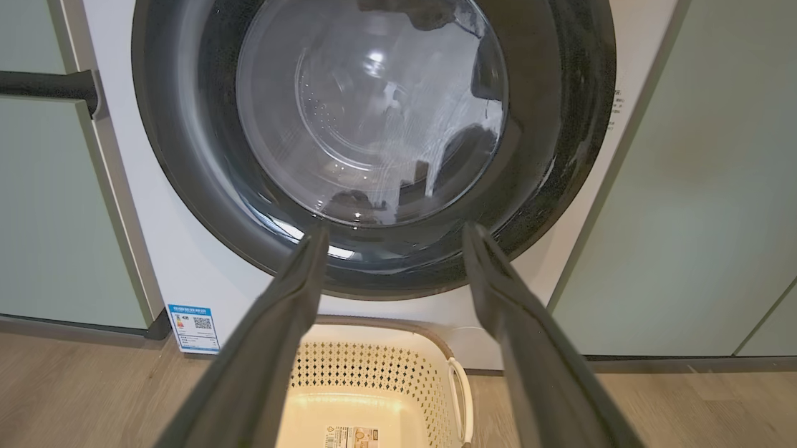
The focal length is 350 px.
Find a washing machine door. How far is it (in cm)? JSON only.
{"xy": [176, 168], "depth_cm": 37.3}
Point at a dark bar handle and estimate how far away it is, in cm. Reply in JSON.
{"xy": [11, 82], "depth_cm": 37.1}
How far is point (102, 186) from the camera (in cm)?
42.9
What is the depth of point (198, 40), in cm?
33.0
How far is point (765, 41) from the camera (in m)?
0.346
